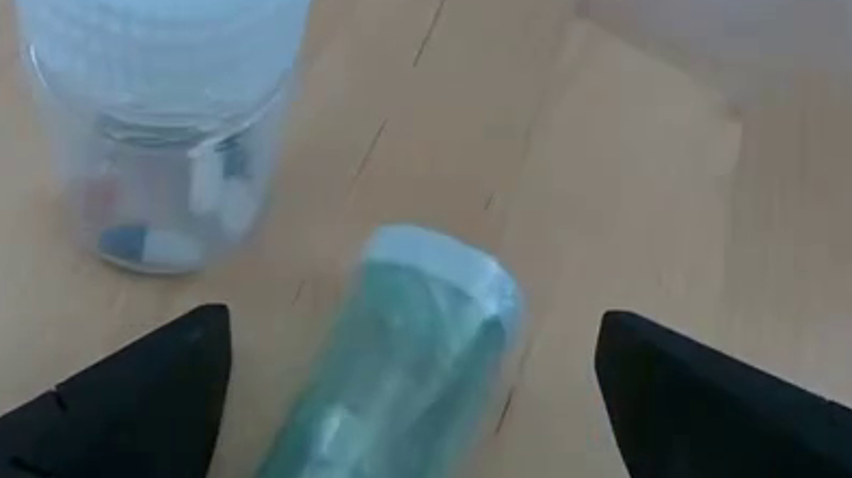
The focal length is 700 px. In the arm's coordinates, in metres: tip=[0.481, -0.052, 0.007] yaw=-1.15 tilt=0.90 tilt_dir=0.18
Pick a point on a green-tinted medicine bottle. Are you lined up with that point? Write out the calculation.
Green-tinted medicine bottle: pixel (377, 414)
Where the gripper would land if lowered straight down: (415, 347)
Error right in the image ~ -0.007 m
Error up in the image ~ -0.011 m
Image right, in the arm's axes = (cos(yaw), sin(yaw)) = (cos(-1.15), sin(-1.15)) = (0.408, -0.913)
Image up, in the arm's axes = (-sin(yaw), cos(yaw)) = (0.913, 0.408)
Move = error right * image right + error up * image up = -0.007 * (0.408, -0.913) + (-0.011) * (0.913, 0.408) = (-0.013, 0.002) m
New position = tip + move = (0.481, -0.052) + (-0.013, 0.002) = (0.468, -0.050) m
Distance to move = sqrt((-0.013)**2 + 0.002**2) = 0.013 m
Lined up (within 0.02 m)? 0.013 < 0.02, so yes
